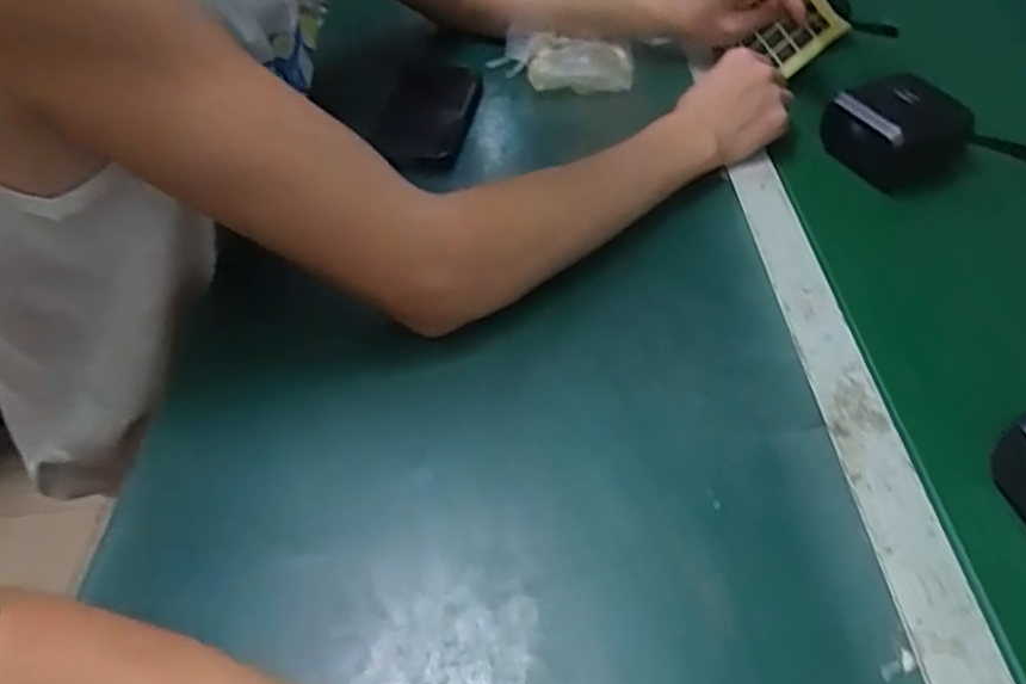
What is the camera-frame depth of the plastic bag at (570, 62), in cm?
75.9
